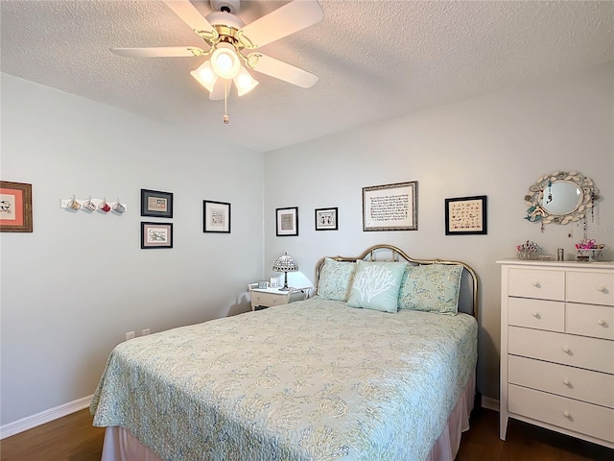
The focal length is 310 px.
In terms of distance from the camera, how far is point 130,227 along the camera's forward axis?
2.84 meters

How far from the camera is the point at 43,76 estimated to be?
2.21 metres

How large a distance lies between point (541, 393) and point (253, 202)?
10.8ft

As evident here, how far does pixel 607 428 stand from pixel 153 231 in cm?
357

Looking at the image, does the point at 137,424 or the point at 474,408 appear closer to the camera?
the point at 137,424

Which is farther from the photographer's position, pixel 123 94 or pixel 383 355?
pixel 123 94

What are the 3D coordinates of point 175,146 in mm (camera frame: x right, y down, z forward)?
(-1343, -855, 3184)

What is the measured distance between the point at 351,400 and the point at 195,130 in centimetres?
305

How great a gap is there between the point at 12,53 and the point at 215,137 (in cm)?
179

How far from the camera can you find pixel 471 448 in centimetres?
198

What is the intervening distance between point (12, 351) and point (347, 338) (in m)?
2.34

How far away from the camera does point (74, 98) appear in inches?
98.4

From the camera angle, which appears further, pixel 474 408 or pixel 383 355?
pixel 474 408

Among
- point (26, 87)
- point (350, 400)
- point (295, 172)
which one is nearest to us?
point (350, 400)

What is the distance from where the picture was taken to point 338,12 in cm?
160

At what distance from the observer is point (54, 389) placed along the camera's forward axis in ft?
7.79

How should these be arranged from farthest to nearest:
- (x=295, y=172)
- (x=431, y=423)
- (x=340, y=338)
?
1. (x=295, y=172)
2. (x=340, y=338)
3. (x=431, y=423)

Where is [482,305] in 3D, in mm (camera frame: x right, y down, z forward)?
(1430, 615, 2553)

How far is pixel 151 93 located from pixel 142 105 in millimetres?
290

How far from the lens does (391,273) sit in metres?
2.61

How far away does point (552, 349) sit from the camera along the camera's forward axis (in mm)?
1926

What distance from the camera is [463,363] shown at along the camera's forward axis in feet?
6.59

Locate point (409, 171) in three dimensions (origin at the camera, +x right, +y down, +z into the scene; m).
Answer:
(0.96, -0.56, 2.94)
